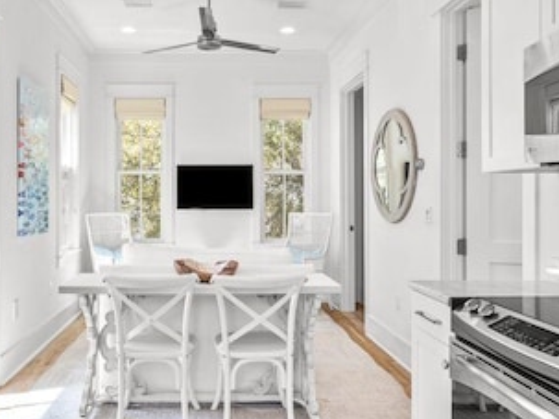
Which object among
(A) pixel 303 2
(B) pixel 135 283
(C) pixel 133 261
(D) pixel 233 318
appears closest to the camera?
(B) pixel 135 283

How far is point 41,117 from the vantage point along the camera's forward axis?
4.26 meters

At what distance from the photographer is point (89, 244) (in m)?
6.10

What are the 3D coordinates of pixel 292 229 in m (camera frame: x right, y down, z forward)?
(0.11, 0.22, 6.31)

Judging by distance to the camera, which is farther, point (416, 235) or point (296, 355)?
point (416, 235)

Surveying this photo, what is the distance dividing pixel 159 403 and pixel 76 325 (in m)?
2.25

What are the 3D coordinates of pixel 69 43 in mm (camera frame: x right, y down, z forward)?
(-2063, -1619, 5322)

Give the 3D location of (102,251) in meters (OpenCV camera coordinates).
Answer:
(-1.92, 0.46, 5.92)

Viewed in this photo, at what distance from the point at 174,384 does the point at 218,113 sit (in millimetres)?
3932

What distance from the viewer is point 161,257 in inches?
239

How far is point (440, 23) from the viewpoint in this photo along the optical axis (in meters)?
3.71

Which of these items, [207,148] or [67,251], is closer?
[67,251]

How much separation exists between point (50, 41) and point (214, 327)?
119 inches

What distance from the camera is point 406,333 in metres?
4.14

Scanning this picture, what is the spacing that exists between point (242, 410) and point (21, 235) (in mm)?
1964

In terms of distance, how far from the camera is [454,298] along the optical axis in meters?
2.06

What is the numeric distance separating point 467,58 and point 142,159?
400 cm

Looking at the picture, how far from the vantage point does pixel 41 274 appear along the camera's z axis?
4.29 m

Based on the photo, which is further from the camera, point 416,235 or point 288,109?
point 288,109

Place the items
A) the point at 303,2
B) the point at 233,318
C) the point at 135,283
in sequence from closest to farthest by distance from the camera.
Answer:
1. the point at 135,283
2. the point at 233,318
3. the point at 303,2

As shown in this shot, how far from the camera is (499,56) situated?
2.35 m

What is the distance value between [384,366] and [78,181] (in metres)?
3.60

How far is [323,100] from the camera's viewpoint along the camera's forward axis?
670cm
